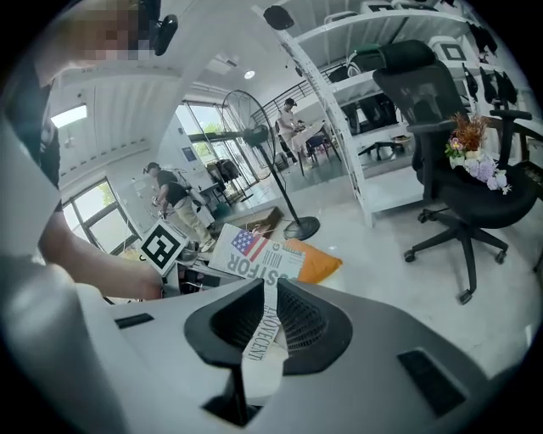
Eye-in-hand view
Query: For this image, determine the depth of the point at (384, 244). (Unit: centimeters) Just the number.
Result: 69.6
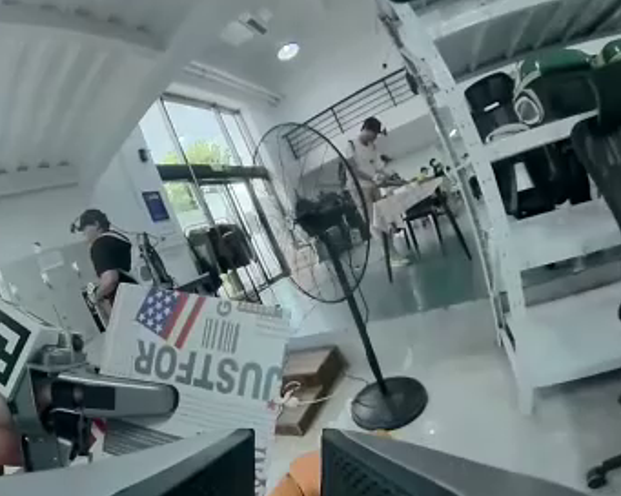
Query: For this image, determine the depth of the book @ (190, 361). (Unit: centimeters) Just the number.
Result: 21.2
